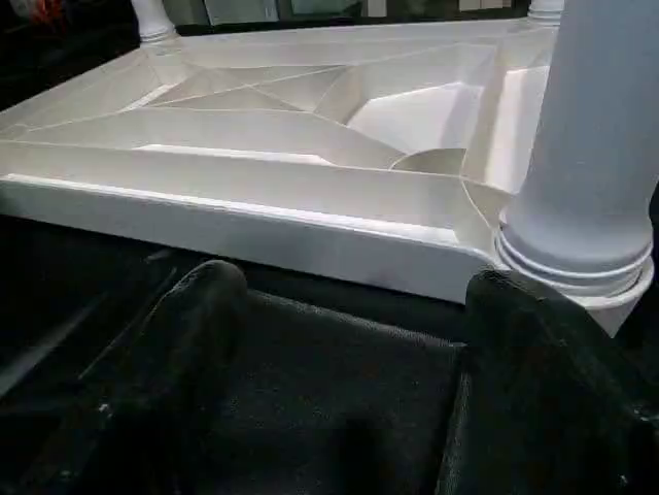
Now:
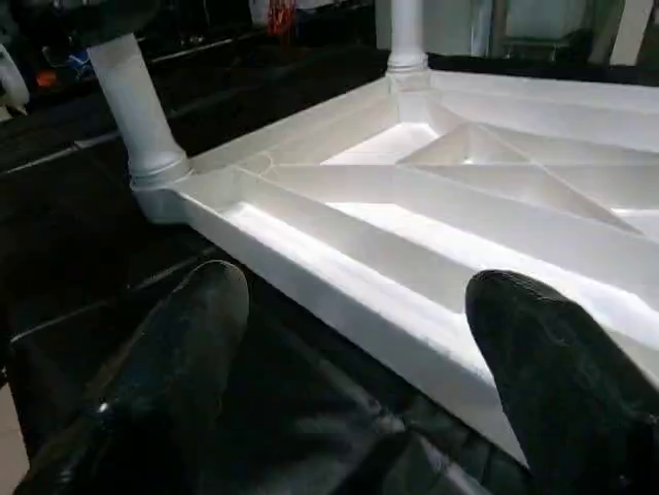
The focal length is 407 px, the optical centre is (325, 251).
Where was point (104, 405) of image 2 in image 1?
on the gripper
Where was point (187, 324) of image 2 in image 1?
on the gripper
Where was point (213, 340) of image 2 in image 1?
on the gripper
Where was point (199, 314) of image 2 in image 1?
on the gripper
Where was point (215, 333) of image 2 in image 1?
on the gripper
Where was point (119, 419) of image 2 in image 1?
on the gripper
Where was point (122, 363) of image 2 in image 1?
on the gripper
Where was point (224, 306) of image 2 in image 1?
on the gripper
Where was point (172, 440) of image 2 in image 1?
on the gripper
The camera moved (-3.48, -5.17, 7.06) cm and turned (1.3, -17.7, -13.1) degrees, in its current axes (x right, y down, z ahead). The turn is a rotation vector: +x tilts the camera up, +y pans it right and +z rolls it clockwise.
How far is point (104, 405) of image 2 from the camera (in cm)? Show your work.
Same point in image 1: it moves with the camera, so can't triangulate
Depth ≈ 6.0 cm
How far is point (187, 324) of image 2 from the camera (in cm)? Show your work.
Same point in image 1: it moves with the camera, so can't triangulate
Depth ≈ 7.6 cm
